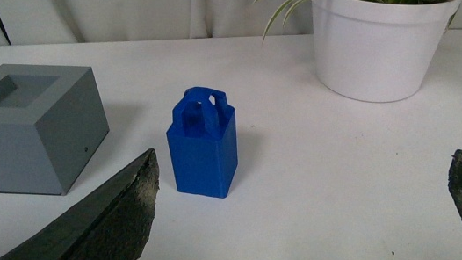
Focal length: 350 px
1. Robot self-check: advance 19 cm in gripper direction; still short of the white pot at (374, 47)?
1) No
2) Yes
2
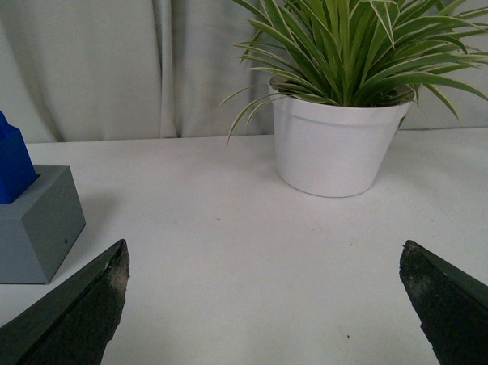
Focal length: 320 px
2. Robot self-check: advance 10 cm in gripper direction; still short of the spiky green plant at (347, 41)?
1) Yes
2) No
1
